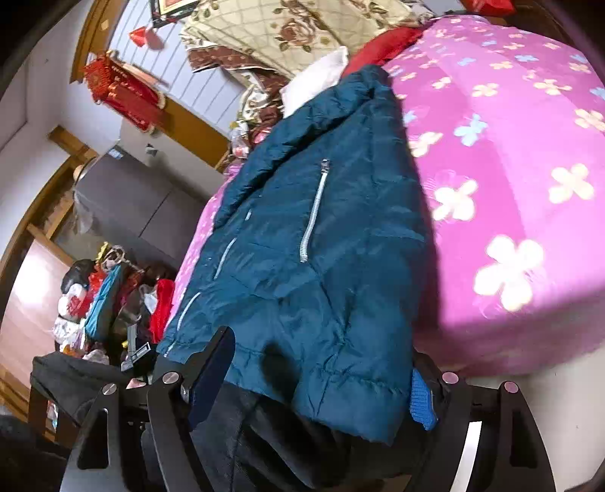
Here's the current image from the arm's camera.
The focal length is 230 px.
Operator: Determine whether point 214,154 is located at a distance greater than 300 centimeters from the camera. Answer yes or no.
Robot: No
